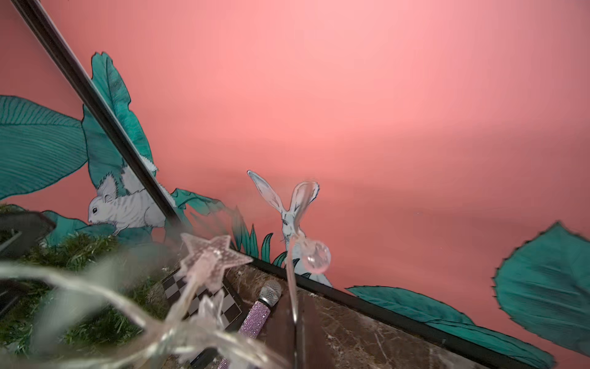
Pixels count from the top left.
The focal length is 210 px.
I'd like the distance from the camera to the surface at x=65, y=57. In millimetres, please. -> About 507 millimetres from the camera.
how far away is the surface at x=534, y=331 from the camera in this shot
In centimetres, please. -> 31.8 centimetres.
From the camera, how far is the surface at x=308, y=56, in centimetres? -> 26.7 centimetres from the camera.
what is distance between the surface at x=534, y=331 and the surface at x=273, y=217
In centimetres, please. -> Straight line: 47.8 centimetres.
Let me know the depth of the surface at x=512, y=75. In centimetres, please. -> Maybe 19.1 centimetres.
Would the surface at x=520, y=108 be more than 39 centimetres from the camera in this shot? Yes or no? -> no
